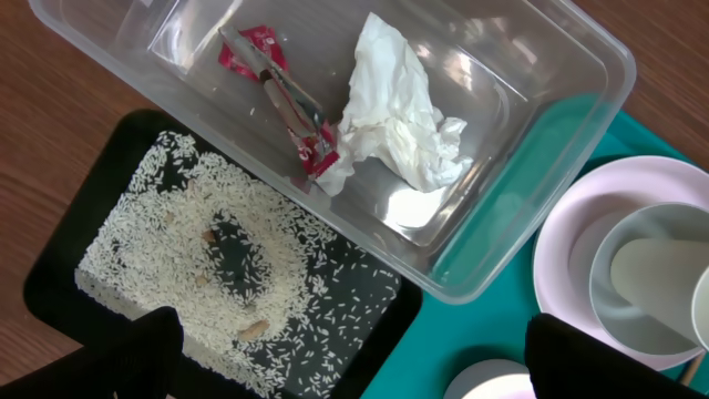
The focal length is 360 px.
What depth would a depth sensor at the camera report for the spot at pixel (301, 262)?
31.6 cm.

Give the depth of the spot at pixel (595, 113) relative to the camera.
21.5 cm.

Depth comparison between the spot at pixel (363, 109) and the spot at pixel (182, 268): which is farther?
The spot at pixel (182, 268).

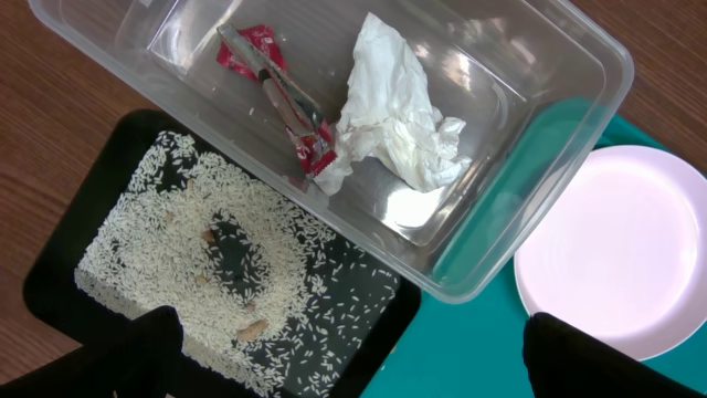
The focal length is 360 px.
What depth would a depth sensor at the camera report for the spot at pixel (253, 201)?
31.0 cm.

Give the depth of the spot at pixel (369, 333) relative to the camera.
32.2 cm.

